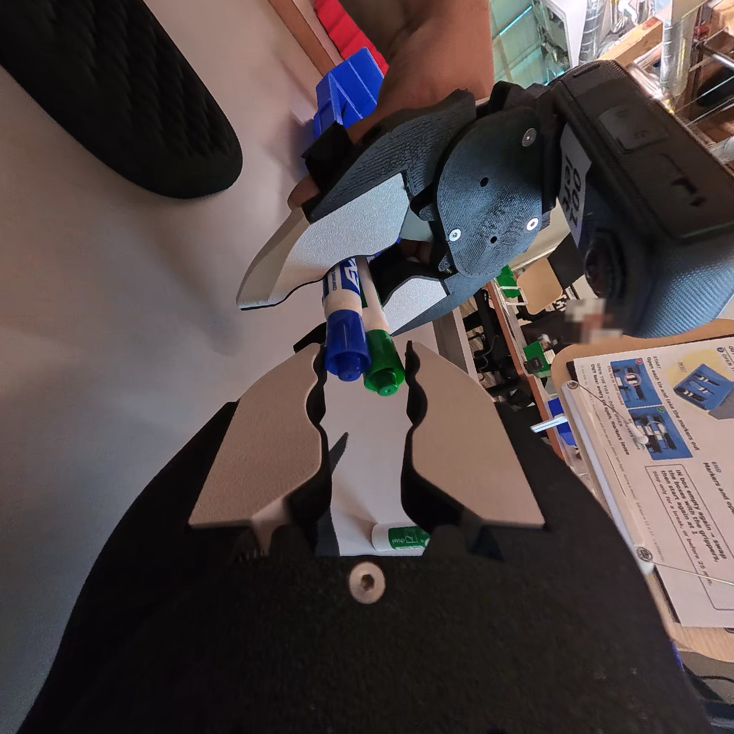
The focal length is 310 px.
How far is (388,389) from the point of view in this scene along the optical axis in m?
0.126

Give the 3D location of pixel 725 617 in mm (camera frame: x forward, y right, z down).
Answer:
(270, 315, 220)

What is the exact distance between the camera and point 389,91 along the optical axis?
0.451 ft

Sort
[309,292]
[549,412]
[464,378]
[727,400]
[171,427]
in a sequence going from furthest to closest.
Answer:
[549,412] > [727,400] > [309,292] > [171,427] > [464,378]

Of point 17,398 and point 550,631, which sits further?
point 17,398

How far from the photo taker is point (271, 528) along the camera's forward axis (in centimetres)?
6.4

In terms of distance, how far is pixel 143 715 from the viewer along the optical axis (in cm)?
3.8

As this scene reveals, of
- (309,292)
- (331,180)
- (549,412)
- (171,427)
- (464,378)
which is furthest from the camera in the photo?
(549,412)

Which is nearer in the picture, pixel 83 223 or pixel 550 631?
pixel 550 631

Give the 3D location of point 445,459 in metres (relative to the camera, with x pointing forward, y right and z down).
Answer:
(0.075, 0.019, 0.023)

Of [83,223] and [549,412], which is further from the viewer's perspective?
[549,412]

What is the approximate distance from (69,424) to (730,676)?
2.804 m

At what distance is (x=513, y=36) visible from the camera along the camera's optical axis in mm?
4918

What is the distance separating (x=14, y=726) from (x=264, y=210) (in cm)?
30.3

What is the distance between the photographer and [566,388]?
0.405 meters

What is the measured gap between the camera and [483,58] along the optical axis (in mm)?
142

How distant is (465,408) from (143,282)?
0.577ft

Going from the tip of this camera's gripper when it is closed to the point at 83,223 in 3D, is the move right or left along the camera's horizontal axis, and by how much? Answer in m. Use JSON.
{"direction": "left", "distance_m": 0.140}

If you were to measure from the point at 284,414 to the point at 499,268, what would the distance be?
138mm

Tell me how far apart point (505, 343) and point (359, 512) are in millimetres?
1807

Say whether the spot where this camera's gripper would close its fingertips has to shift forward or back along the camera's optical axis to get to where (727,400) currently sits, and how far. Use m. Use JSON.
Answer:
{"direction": "forward", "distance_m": 0.206}

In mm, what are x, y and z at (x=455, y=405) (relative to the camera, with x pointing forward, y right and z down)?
(92, 26, 11)

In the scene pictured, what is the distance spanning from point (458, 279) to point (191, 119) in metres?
0.212

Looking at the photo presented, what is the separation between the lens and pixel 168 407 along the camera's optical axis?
0.504ft

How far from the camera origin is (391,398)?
0.334m

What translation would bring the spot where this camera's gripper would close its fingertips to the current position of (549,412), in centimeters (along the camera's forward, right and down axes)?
(144.2, 94.1, 24.4)

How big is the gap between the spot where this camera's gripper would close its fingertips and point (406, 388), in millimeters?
234
